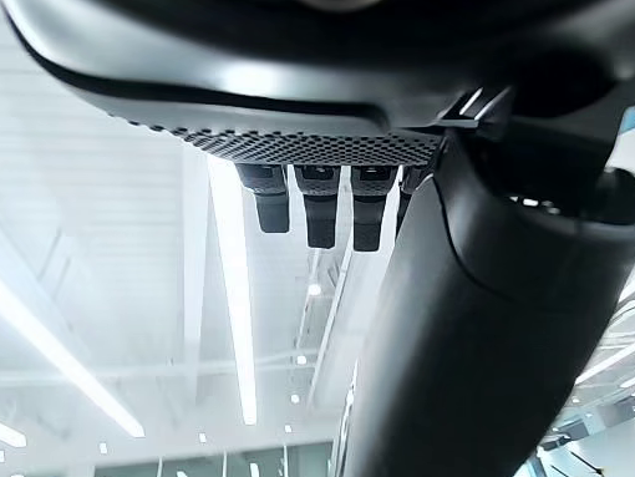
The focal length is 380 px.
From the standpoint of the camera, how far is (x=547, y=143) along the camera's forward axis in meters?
0.050

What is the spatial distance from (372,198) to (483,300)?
0.112 metres

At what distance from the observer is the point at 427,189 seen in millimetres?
65

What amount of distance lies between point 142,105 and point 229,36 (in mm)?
24

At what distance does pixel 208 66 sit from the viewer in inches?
2.03

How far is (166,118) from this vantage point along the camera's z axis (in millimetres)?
68

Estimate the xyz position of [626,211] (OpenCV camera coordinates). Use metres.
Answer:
(0.044, -0.004, 0.050)

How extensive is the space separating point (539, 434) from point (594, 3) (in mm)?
63

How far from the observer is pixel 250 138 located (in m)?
0.080

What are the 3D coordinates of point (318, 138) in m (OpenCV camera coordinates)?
(0.000, -0.021, 0.078)

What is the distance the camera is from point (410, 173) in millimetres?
131

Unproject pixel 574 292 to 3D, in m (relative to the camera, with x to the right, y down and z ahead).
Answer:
(0.036, 0.007, 0.050)

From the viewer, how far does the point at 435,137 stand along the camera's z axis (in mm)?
72

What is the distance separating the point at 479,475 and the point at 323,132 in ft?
0.222

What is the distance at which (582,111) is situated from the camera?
48 mm

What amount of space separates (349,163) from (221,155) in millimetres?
34

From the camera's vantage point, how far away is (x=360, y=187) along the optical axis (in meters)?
0.153

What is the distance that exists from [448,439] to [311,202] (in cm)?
12.7
